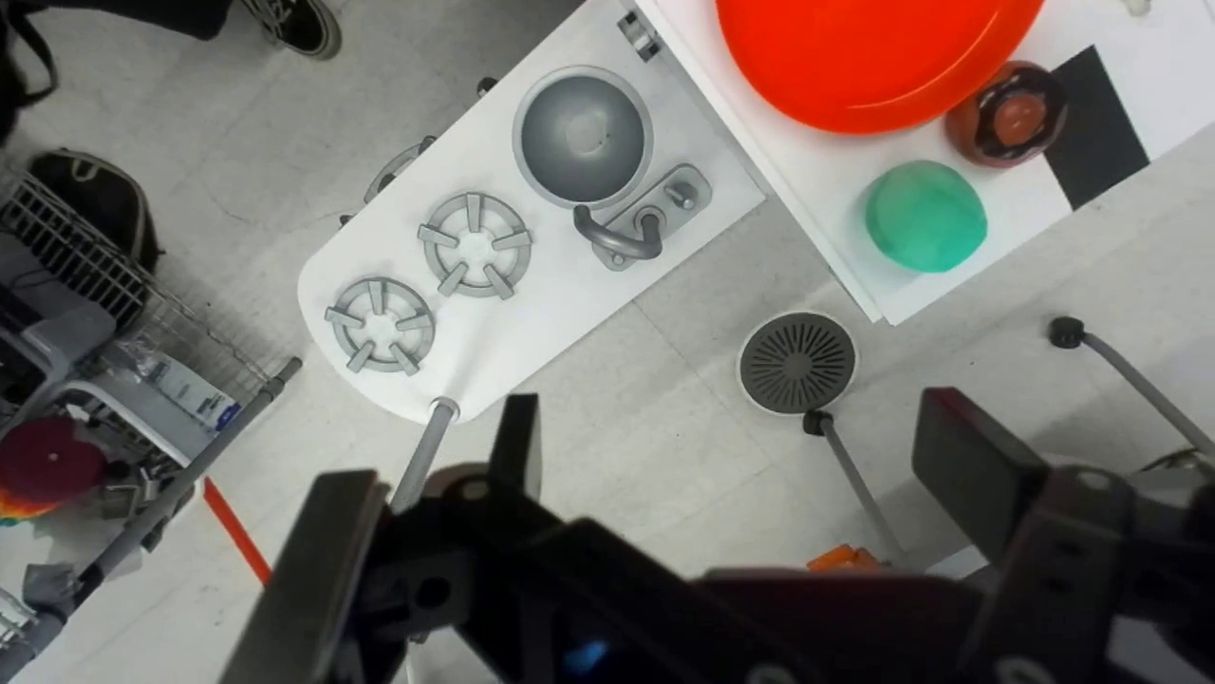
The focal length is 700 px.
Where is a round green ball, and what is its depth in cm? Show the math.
Location: (926, 216)
Endpoints: (885, 172), (963, 263)
Apparent size = sqrt((963 - 885)**2 + (263 - 172)**2) = 120 px
Real size ~ 7.1 cm
Distance = focal length * real size / apparent size = 700 * 7.1 / 120 = 41.4 cm
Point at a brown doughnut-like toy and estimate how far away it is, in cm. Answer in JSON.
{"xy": [1008, 116], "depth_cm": 40.0}
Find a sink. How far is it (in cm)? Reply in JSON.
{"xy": [584, 138], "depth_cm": 82.6}
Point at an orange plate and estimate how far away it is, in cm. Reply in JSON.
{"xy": [878, 56], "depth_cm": 40.7}
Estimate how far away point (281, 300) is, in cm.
137.8
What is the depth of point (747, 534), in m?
1.58
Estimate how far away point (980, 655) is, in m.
0.07
